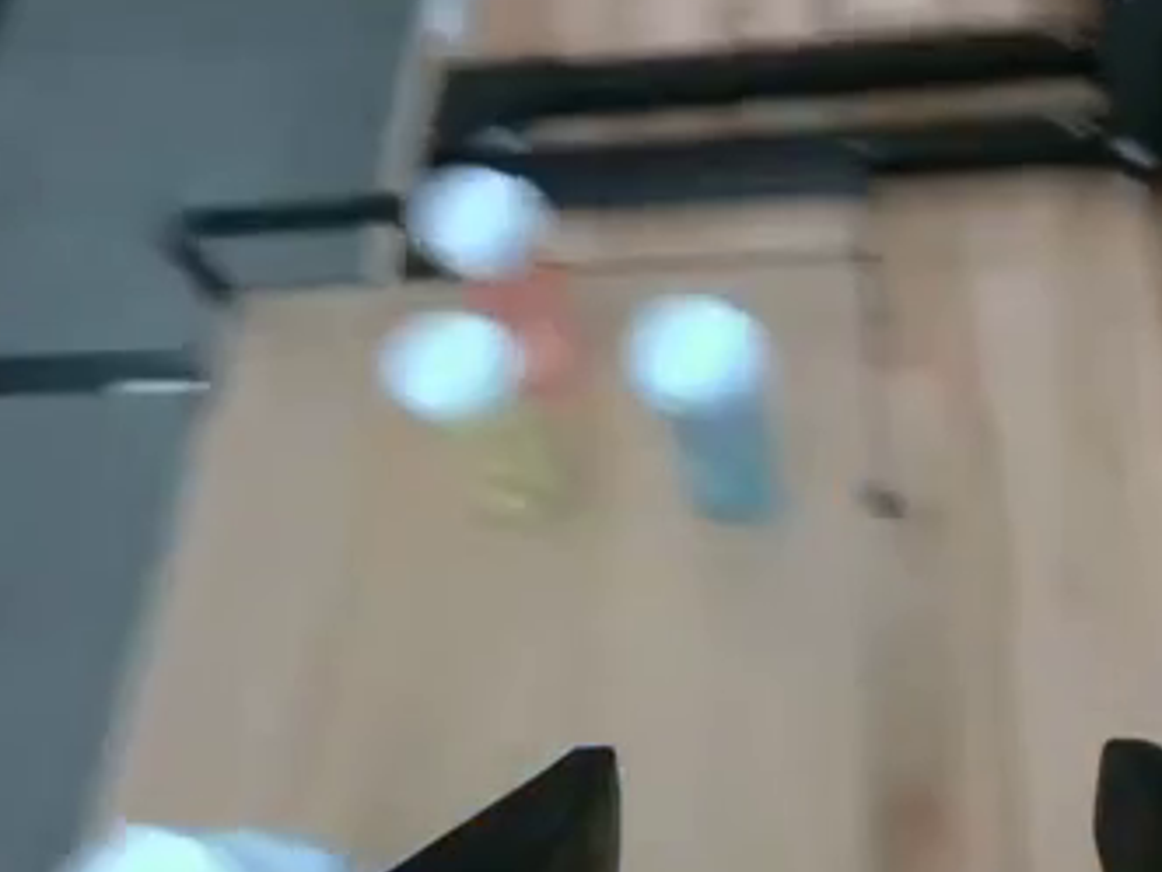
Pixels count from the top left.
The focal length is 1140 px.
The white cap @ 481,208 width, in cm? Approximately 3.2cm.
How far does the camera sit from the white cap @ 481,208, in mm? Around 272mm.
